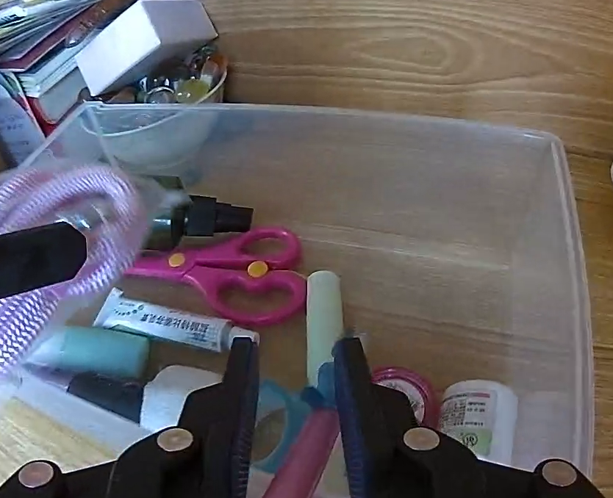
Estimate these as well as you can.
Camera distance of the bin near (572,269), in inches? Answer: Estimated at 4.9 in.
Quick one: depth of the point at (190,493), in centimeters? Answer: About 6.8 cm.
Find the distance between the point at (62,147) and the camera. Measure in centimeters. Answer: 22.5 cm from the camera.
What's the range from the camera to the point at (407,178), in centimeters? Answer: Approximately 21.0 cm.
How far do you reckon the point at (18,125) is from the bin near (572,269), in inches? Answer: Best guess: 13.5 in.
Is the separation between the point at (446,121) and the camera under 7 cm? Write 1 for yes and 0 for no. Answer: 0
